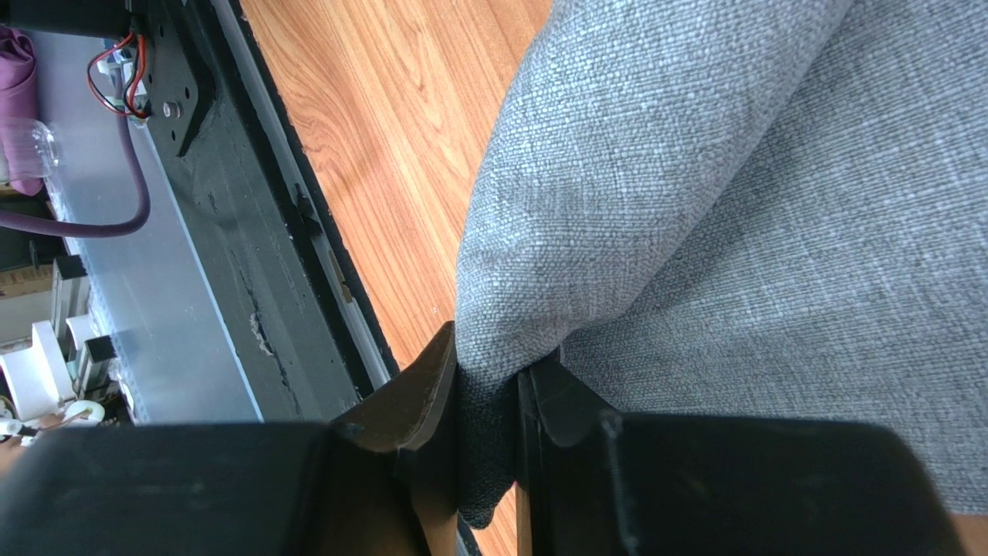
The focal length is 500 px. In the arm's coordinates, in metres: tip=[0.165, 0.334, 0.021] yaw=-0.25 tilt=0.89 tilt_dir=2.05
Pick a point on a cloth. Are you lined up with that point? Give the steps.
Cloth: pixel (807, 315)
Where the gripper would land if lowered vertically: (515, 320)
Offset right in the picture ≈ 0.079 m
Offset up in the picture ≈ 0.019 m
Picture right, in the arm's axes = (cos(yaw), sin(yaw)) = (cos(-0.25), sin(-0.25)) = (0.969, -0.247)
Picture up, in the arm's axes = (-sin(yaw), cos(yaw)) = (0.247, 0.969)
Move = offset right × picture right + offset up × picture up = 0.079 × (0.969, -0.247) + 0.019 × (0.247, 0.969) = (0.081, -0.001) m
Target = tip + move = (0.165, 0.334) + (0.081, -0.001) = (0.246, 0.333) m
Distance to move = √(0.081² + (-0.001)²) = 0.081 m
Lined up (within 0.02 m)? 0.081 ≥ 0.02, so no
